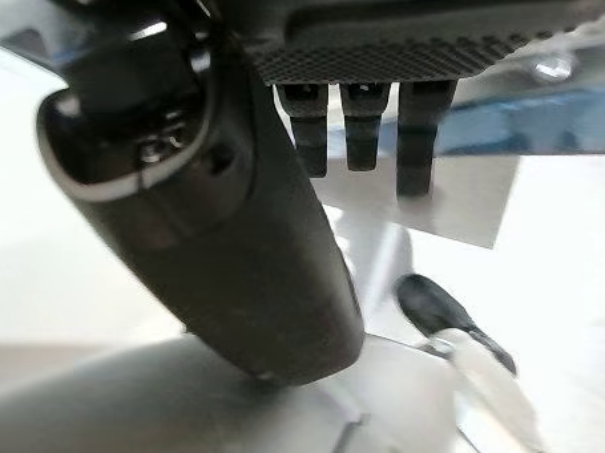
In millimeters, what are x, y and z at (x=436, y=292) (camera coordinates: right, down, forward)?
(202, 99, 586)

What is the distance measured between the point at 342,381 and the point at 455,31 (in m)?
0.10

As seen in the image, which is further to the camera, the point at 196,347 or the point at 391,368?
the point at 391,368

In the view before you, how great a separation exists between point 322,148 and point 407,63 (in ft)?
0.28

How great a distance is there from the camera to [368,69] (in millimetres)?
75

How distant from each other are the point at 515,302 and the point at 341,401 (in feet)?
1.82

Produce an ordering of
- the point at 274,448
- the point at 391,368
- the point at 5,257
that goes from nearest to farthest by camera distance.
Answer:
the point at 274,448, the point at 391,368, the point at 5,257

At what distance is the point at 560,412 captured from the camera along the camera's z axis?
538mm

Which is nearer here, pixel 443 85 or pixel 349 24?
pixel 349 24

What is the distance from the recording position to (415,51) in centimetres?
6.6

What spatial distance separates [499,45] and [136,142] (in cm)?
5.8

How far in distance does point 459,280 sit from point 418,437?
524mm

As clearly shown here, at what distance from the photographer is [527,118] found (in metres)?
0.16

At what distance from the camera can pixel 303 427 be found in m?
0.09

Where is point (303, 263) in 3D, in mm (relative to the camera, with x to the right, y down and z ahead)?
(0, 7, 73)

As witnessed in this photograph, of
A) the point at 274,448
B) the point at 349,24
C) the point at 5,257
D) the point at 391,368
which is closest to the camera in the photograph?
the point at 349,24

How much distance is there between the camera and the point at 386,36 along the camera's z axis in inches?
2.41

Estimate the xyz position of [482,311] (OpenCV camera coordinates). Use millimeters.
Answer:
(272, 128, 589)

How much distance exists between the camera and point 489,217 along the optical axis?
1.942 feet

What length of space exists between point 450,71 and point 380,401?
3.84 inches

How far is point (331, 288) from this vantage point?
0.08 metres

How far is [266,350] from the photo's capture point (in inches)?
3.33

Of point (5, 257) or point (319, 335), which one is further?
point (5, 257)
